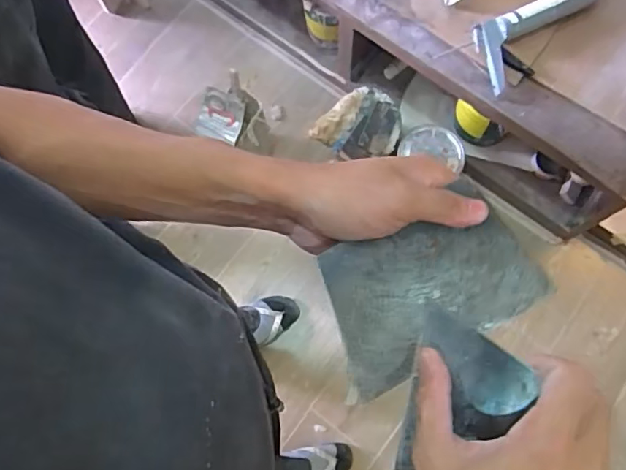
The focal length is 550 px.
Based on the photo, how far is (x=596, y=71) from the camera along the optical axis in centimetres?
112.9

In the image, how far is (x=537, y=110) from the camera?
1111 millimetres

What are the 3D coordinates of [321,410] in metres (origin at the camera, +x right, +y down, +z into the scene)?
(0.023, 0.438, 1.372)

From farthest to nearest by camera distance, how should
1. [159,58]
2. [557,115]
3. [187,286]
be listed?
1. [159,58]
2. [557,115]
3. [187,286]

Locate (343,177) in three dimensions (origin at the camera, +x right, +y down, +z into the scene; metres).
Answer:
(0.019, -0.034, 0.336)

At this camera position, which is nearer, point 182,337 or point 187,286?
point 182,337

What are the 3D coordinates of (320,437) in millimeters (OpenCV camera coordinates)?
(20, 500, 1354)

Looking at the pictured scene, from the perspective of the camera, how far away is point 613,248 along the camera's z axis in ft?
4.485

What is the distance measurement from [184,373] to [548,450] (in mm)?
222

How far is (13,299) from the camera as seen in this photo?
0.250 m

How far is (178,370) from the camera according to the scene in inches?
14.16

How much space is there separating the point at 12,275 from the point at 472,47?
1.070 m

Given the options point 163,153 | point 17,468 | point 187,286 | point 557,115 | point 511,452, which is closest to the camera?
point 17,468

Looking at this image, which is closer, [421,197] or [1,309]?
[1,309]

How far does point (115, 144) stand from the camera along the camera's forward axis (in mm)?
358

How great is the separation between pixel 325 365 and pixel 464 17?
87.3 cm

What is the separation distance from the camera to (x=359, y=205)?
1.082 ft

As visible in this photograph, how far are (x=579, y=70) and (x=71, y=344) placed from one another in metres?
1.152

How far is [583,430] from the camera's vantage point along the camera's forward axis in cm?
27.3

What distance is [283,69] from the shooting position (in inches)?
62.57

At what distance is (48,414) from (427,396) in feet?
0.661

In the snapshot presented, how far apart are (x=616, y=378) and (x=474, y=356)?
1.253 m
